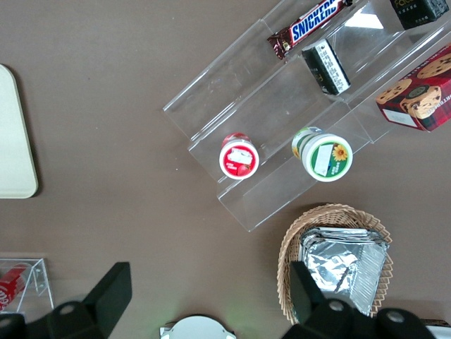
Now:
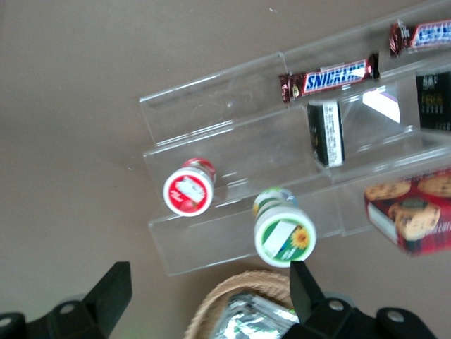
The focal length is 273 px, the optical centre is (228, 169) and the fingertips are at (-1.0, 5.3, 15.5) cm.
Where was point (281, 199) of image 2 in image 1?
[312, 133]
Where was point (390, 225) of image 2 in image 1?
[405, 114]
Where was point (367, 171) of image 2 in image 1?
[372, 83]
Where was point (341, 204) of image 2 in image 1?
[361, 119]
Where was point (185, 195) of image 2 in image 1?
[238, 162]
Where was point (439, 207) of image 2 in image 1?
[438, 85]
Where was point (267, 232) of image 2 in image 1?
[313, 159]
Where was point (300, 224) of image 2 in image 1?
[336, 143]
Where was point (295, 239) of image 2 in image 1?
[336, 155]
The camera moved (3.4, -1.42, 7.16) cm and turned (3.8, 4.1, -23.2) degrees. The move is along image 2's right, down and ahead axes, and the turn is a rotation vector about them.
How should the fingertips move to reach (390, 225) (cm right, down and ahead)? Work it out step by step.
In image 1: (405, 114)
Lens distortion: small
Without the rotation = (405, 114) rotated by (-3.8, -4.1, 23.2) degrees = (382, 201)
Disparity in y = 201 - 225 = -24 px
Pixels from centre = 201 - 169 = 32 px
Depth = (focal length * move down - pixels from centre * move ahead) / disparity = (273 * (-1.42) - 32 * 7.16) / (-24) = (-387.66 - 229.12) / (-24) = -616.78 / (-24) = 25.7 cm
Right of the camera ≈ 15.5 cm
Down from the camera ≈ 5.3 cm
Offset = (right, down, depth) - fingertips = (15.5, 5.3, 25.7) - (-1.0, 5.3, 15.5) = (16.5, 0.0, 10.2) cm
If I closed now, would that point be between the fingertips? no
